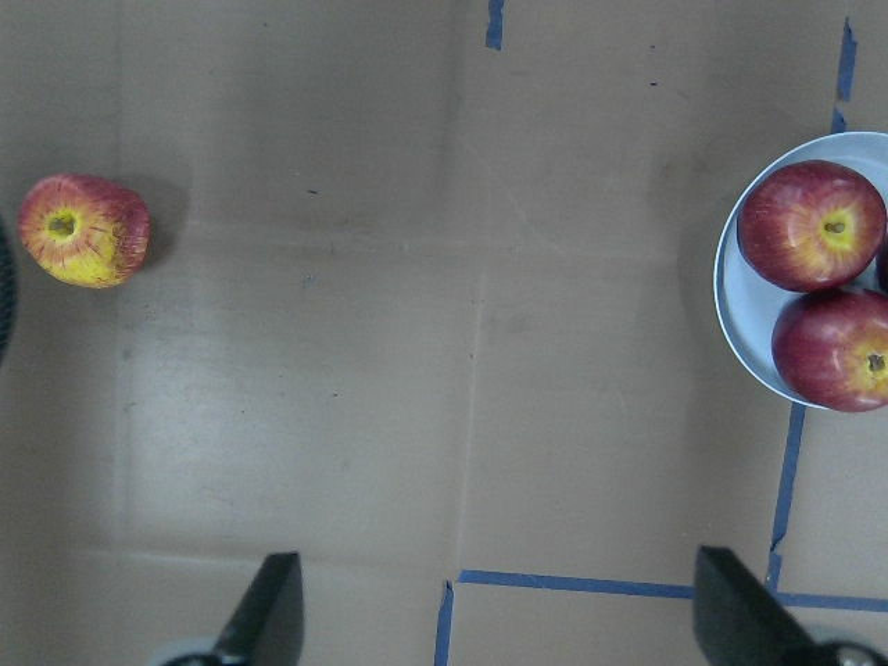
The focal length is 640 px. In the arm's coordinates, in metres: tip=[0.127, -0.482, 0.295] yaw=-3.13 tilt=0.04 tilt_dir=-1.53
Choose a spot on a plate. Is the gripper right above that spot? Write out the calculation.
Plate: pixel (751, 304)
Where the gripper would land: (468, 392)
Gap right in the image ≈ 0.193 m
Gap up in the image ≈ 0.057 m
Image right, in the arm's axes = (cos(yaw), sin(yaw)) = (cos(-3.13), sin(-3.13)) = (-1.000, -0.012)
Image up, in the arm's axes = (-sin(yaw), cos(yaw)) = (0.012, -1.000)
Move = gap right × image right + gap up × image up = 0.193 × (-1.000, -0.012) + 0.057 × (0.012, -1.000) = (-0.192, -0.059) m
Goal = tip + move = (0.127, -0.482) + (-0.192, -0.059) = (-0.065, -0.541) m
Length of the move = √((-0.192)² + (-0.059)²) = 0.201 m
Lined up (within 0.02 m)? 0.201 ≥ 0.02, so no
